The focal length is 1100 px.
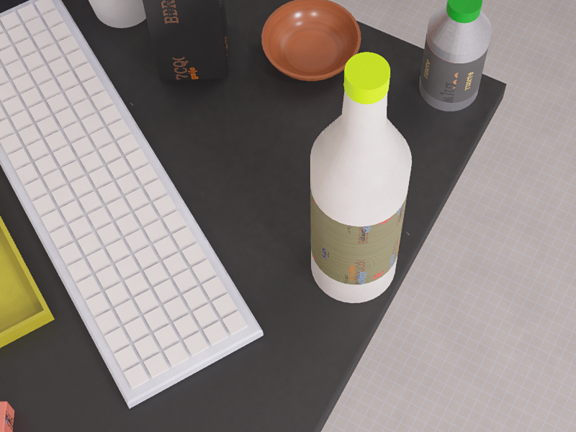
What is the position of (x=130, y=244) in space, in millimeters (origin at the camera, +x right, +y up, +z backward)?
(-141, -25, -983)

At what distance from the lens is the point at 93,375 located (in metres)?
0.945

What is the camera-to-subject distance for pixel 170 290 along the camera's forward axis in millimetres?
962

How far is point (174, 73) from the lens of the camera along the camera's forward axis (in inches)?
42.19

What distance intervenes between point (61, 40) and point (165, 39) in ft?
0.420

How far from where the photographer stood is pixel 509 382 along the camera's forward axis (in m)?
1.584

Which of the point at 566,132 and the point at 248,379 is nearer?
the point at 248,379

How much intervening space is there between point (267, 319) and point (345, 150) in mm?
238

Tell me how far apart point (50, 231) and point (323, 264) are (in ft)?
0.837

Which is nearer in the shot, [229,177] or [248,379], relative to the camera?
[248,379]

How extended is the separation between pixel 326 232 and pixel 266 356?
0.469 ft

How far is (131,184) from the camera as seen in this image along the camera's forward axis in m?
1.011

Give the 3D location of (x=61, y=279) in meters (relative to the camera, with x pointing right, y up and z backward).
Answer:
(-0.201, -0.056, -0.974)

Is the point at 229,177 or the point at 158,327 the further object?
the point at 229,177

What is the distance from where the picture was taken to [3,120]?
41.20 inches

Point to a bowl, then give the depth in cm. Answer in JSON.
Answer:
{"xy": [310, 39], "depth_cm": 109.8}

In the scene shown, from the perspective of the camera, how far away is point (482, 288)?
5.422 ft

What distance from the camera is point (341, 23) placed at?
1093mm
